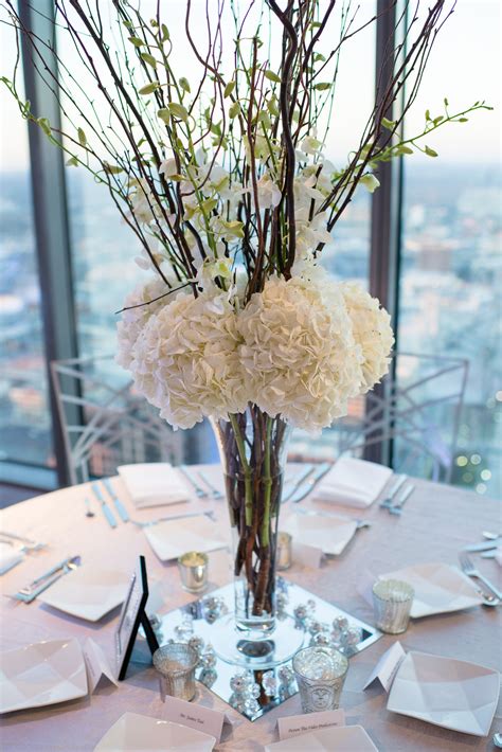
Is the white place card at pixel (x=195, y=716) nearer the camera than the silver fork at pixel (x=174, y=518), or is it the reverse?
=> The white place card.
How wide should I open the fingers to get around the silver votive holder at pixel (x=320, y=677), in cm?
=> Roughly 6.8 centimetres.
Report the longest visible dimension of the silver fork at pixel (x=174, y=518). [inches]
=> Roughly 6.1 inches.
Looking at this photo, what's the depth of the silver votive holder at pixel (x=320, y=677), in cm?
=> Roughly 159.4 centimetres.
